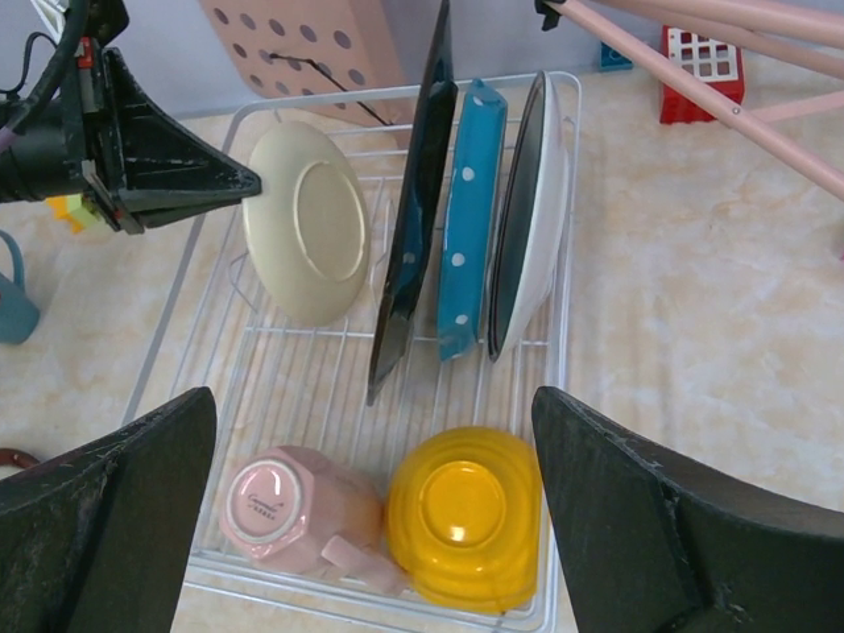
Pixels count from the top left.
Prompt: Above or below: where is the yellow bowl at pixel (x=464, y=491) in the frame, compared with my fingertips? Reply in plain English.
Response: The yellow bowl at pixel (x=464, y=491) appears below the fingertips in the frame.

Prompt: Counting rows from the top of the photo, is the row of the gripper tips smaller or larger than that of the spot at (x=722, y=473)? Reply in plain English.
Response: The row number is smaller for the gripper tips.

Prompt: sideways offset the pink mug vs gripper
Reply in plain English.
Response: About 46 mm to the left.

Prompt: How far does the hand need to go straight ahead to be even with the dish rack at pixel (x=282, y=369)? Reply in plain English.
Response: About 224 mm.

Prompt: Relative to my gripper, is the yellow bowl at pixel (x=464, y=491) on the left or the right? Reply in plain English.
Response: Looks like right.

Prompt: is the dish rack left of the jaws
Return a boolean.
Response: True

